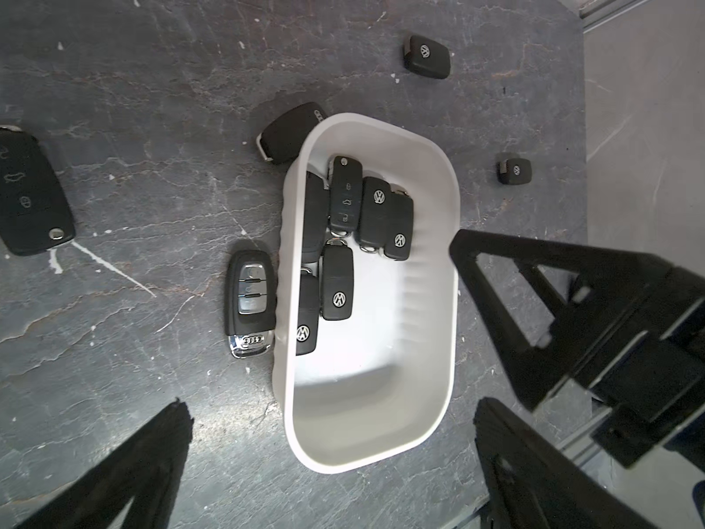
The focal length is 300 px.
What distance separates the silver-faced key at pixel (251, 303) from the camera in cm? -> ~22.9 centimetres
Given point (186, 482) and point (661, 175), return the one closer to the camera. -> Point (186, 482)
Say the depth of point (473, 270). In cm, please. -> ~15.1 centimetres
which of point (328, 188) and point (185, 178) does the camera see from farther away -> Point (328, 188)
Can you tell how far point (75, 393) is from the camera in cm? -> ~18.2 centimetres
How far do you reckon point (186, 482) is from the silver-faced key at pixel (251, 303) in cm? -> ~13.3 centimetres
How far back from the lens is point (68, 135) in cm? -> ~17.5 centimetres
